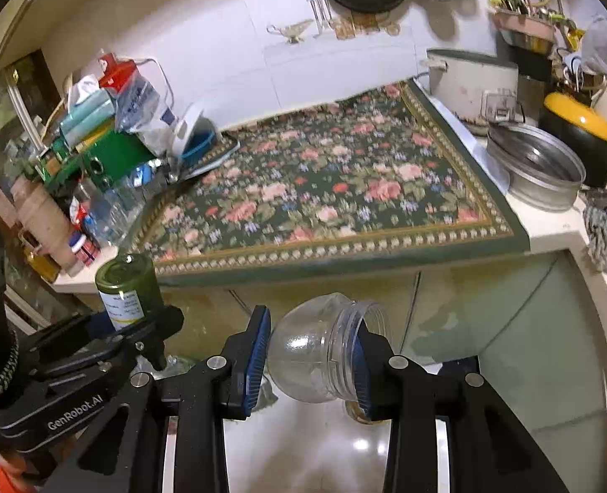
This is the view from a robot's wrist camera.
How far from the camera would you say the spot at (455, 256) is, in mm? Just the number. 305
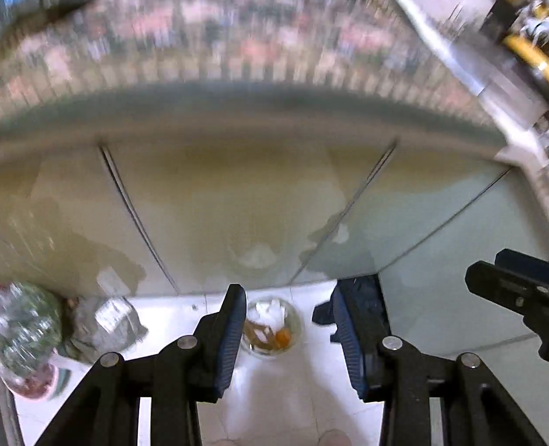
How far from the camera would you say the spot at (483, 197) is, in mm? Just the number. 451
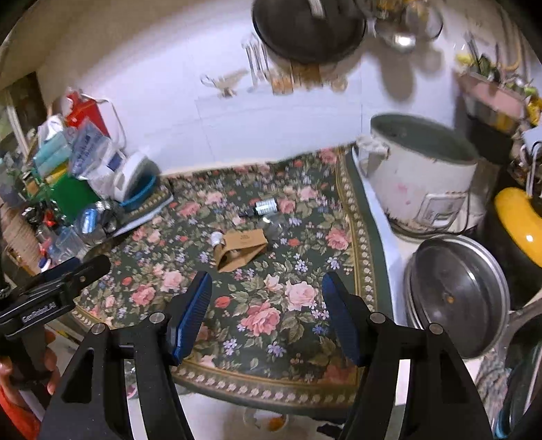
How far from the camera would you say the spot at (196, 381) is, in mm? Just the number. 240
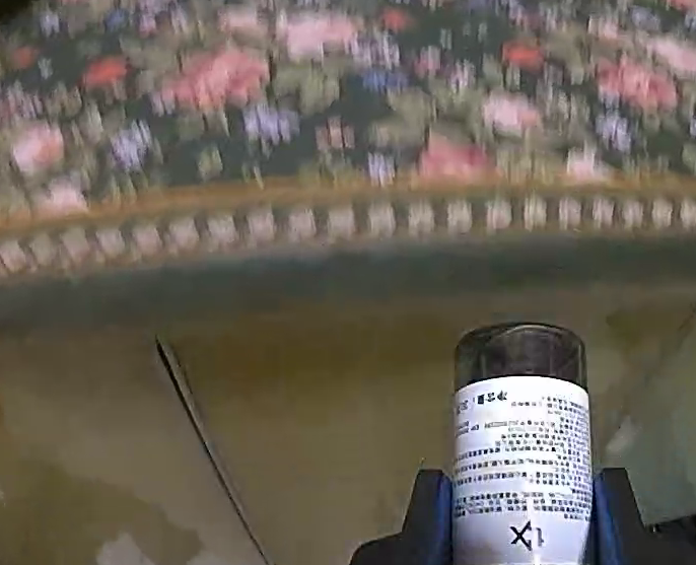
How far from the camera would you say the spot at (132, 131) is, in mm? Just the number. 316
